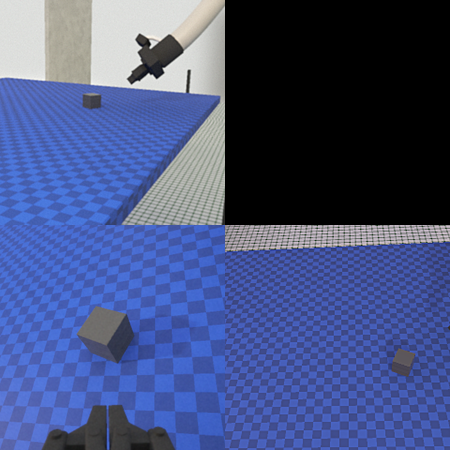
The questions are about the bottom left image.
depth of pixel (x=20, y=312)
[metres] about 0.326 metres
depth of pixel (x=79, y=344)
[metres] about 0.247 metres
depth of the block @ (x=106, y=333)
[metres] about 0.191 metres
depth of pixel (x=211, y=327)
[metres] about 0.205 metres
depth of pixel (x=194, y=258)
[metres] about 0.271 metres
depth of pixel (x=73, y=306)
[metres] about 0.292 metres
